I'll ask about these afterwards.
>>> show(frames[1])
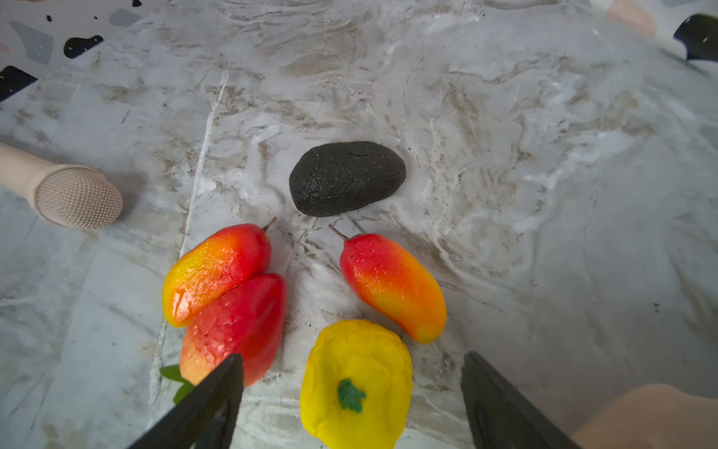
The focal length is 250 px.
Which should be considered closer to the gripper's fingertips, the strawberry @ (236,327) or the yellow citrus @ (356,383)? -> The yellow citrus
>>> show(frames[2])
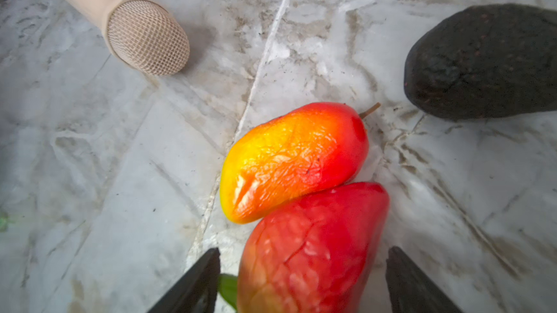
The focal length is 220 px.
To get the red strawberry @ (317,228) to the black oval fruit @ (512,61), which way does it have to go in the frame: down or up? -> Up
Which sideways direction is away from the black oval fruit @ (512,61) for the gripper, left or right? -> Left
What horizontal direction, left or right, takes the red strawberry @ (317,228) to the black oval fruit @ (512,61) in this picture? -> Right
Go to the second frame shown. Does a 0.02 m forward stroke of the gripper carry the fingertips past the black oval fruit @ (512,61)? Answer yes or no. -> No
